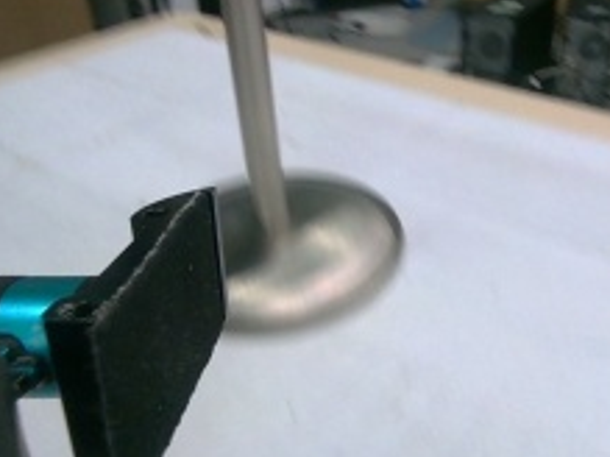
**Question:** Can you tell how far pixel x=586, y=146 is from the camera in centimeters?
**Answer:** 41.3 centimetres

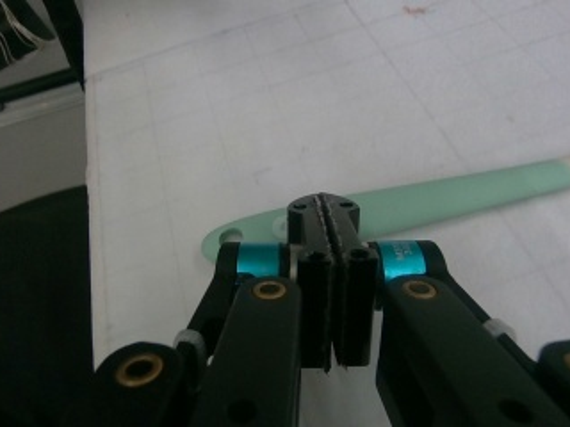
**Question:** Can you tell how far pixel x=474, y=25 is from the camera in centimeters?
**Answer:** 15.7 centimetres

